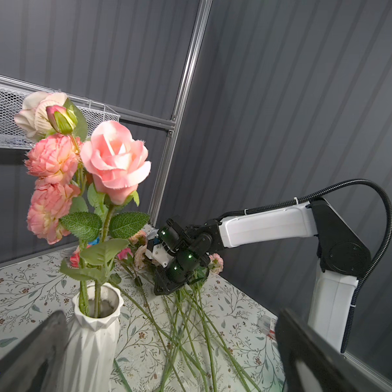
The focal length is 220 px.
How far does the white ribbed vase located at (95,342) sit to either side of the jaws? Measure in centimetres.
My estimate is 10.2 centimetres left.

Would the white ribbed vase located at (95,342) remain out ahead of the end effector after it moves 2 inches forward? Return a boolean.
true

